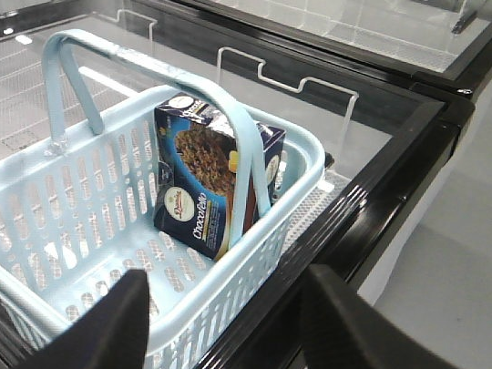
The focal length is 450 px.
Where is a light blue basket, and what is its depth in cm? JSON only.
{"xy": [47, 226], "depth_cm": 41.2}
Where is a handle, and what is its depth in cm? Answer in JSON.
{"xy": [57, 53], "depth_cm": 34.7}
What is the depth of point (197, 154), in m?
0.45
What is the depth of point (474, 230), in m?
1.75
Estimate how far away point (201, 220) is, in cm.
48.3
